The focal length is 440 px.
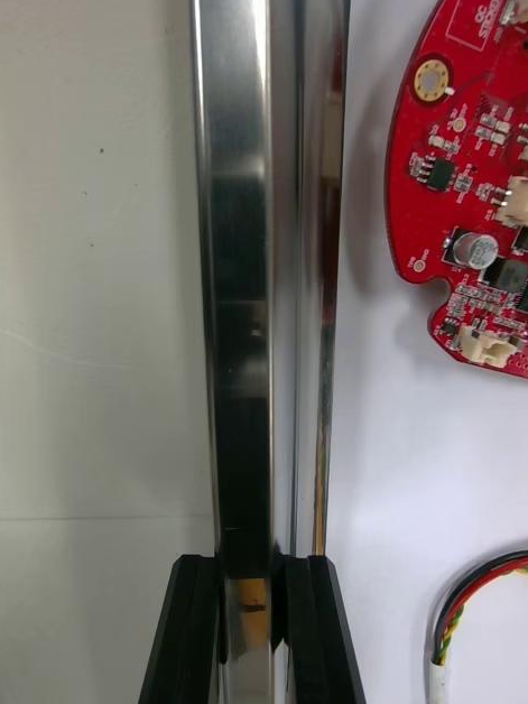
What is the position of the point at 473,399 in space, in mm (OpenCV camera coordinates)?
(51, 12, 108)

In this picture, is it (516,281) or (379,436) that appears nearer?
(516,281)

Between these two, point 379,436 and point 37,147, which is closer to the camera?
point 37,147

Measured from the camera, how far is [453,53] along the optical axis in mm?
72

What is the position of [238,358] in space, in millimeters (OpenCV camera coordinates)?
(-4, 1, 75)

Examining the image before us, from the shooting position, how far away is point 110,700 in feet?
0.464

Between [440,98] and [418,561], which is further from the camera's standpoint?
[418,561]

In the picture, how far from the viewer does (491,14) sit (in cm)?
7.1

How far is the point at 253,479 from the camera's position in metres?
0.083

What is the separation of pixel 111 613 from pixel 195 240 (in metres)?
0.112

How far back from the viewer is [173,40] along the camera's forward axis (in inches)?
3.38

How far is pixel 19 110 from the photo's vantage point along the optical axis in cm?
8.9

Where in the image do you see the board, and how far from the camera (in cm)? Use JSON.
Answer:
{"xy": [479, 209], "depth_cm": 8.2}

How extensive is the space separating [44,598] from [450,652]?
12.3 cm

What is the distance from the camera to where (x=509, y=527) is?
12.0 centimetres

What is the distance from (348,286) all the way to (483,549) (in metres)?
0.084

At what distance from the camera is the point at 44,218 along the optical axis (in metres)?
0.095

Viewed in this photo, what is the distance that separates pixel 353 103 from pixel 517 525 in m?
0.114
